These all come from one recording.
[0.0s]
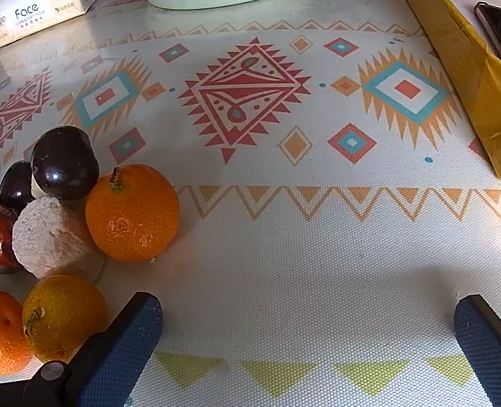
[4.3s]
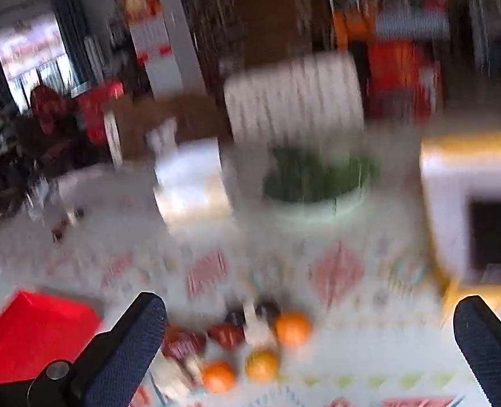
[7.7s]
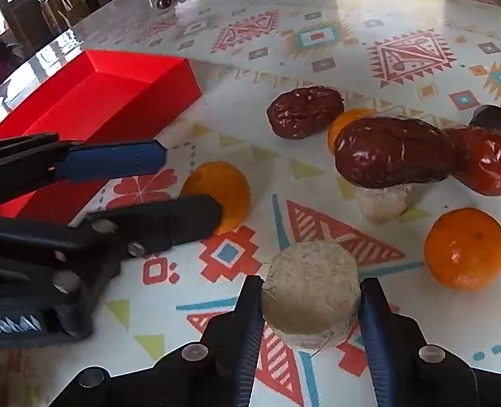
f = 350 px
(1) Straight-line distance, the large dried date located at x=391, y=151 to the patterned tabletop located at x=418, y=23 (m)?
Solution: 0.229 m
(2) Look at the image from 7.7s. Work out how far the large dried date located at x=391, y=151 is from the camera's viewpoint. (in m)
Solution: 0.124 m
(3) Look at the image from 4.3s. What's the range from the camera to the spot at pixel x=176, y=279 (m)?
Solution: 0.506 m
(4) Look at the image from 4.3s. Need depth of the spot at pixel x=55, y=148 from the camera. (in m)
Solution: 3.359 m
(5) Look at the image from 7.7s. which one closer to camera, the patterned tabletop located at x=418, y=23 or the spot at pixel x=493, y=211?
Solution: The spot at pixel x=493, y=211
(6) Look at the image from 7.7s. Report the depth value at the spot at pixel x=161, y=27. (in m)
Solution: 0.448 m
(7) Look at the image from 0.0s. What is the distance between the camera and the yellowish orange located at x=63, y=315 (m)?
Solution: 0.095 m
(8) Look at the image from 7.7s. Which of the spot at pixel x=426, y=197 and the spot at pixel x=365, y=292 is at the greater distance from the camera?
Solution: The spot at pixel x=426, y=197
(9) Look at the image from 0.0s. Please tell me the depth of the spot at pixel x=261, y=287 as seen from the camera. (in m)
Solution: 0.121 m
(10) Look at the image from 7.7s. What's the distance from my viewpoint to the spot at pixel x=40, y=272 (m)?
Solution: 0.080 m
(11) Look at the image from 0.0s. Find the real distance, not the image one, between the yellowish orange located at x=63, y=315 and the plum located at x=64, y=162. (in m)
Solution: 0.053 m
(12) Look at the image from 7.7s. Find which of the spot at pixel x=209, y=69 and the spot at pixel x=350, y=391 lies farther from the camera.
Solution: The spot at pixel x=209, y=69
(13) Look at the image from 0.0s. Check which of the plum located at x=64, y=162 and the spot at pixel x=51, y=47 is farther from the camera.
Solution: The spot at pixel x=51, y=47
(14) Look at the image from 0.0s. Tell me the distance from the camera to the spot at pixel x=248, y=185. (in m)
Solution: 0.148 m
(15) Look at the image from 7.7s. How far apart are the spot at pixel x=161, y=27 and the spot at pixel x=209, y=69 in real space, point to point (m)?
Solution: 0.215 m
